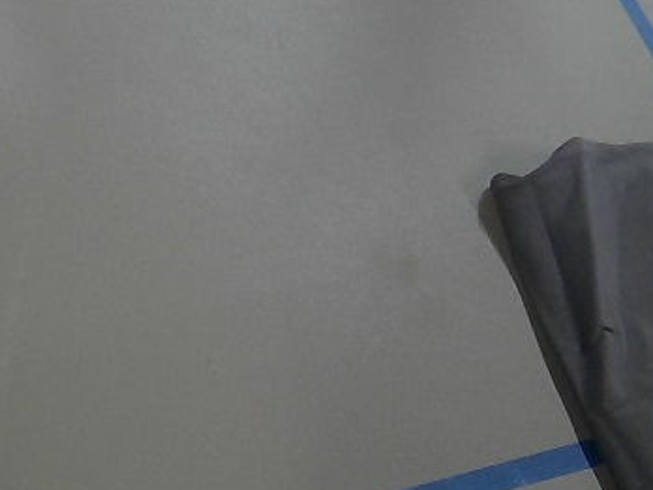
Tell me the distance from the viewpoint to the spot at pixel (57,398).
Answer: 0.286 metres
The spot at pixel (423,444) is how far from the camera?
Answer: 0.315 metres
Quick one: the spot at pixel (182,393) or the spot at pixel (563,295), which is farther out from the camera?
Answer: the spot at pixel (563,295)
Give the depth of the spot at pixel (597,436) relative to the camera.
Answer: 0.336 metres
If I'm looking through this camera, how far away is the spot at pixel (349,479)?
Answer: 0.301 metres
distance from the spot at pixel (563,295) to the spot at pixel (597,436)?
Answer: 0.058 metres
